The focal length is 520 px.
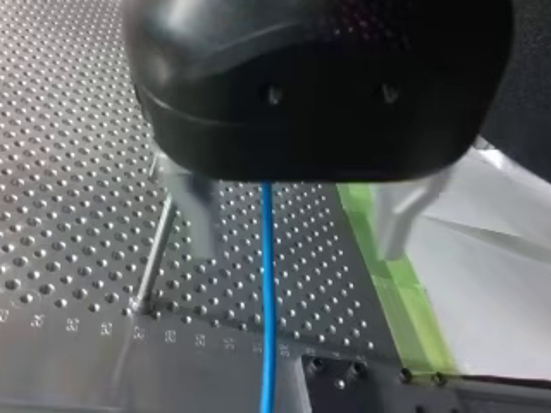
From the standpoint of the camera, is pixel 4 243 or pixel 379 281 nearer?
pixel 4 243

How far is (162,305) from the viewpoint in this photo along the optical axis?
1.149ft

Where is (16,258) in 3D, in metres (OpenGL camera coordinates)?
(-0.169, -0.034, -0.337)

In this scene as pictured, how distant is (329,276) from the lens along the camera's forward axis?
1.433 feet

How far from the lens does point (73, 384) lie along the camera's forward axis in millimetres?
284

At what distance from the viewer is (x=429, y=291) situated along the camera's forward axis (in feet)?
1.542

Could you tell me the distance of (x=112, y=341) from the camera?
1.033 feet

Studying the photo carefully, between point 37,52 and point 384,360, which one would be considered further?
point 37,52

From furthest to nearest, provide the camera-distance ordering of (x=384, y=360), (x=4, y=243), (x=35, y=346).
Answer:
(x=384, y=360), (x=4, y=243), (x=35, y=346)

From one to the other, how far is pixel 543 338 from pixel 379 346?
0.611 ft

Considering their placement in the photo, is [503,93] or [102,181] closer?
[102,181]

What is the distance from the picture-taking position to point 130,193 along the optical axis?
0.429 meters

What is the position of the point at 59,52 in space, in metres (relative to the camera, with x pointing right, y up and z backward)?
(-0.236, 0.168, -0.571)

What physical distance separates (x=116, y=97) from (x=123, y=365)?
32.4 cm

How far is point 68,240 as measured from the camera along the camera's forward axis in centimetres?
36.5

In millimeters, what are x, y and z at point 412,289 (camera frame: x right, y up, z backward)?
(120, -74, -463)

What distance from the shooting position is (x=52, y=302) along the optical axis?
1.055 feet

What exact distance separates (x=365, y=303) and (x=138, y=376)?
0.649 ft

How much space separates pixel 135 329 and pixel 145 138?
8.90 inches

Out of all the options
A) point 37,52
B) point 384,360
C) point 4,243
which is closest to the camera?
point 4,243

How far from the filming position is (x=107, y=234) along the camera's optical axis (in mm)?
382

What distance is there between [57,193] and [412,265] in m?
0.317

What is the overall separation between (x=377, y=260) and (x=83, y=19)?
0.474m
